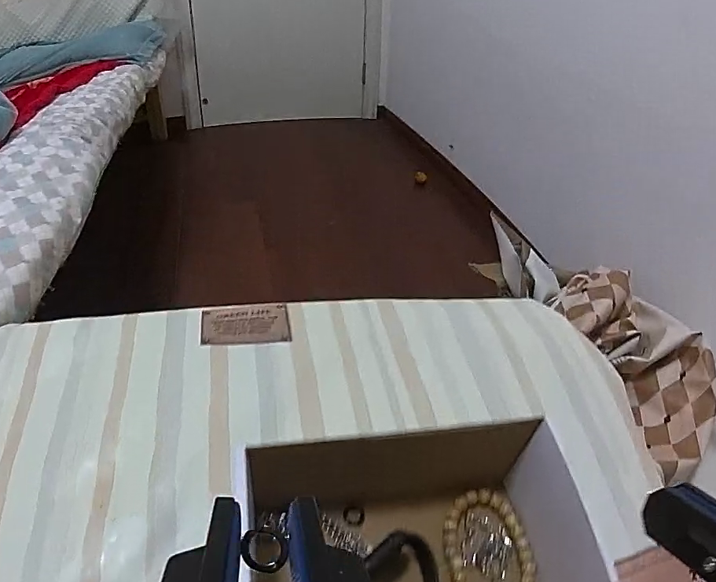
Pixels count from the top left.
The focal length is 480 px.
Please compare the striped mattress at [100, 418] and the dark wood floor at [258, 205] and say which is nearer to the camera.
striped mattress
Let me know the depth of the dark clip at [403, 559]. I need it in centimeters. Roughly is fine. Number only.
25
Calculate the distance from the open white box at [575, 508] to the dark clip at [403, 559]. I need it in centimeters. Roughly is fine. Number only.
11
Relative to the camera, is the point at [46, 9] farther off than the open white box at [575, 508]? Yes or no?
yes
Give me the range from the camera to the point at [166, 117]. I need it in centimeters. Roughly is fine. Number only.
213
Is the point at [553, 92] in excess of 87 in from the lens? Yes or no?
no
